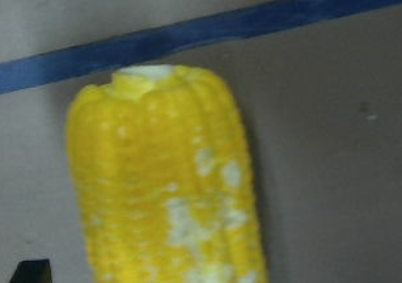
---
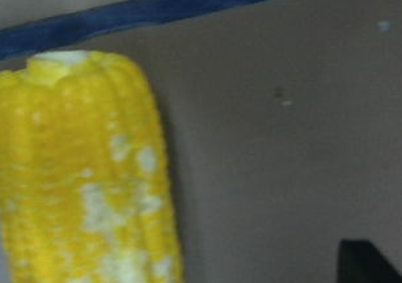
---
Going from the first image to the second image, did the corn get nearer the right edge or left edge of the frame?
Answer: Left edge.
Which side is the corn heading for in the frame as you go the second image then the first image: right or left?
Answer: Right.
